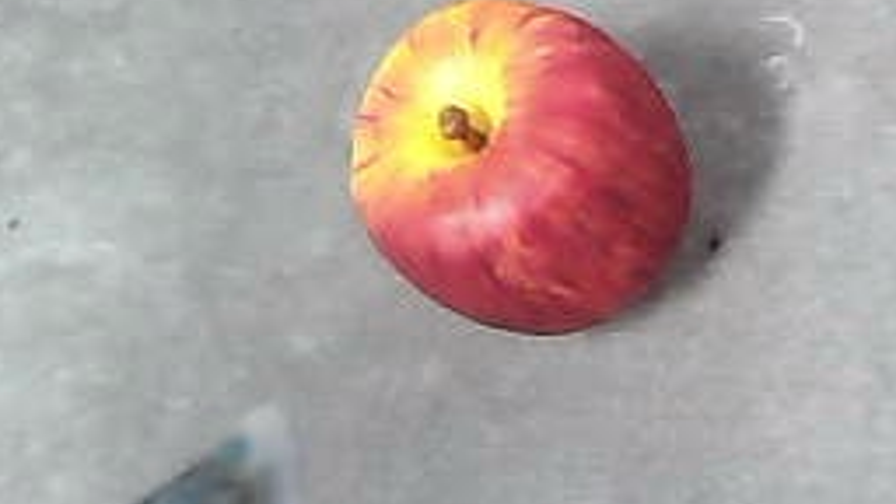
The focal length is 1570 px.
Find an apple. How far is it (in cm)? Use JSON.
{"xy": [516, 166], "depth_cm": 31.7}
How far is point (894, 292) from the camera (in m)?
0.34
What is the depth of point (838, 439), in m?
0.33
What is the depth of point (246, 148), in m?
0.43
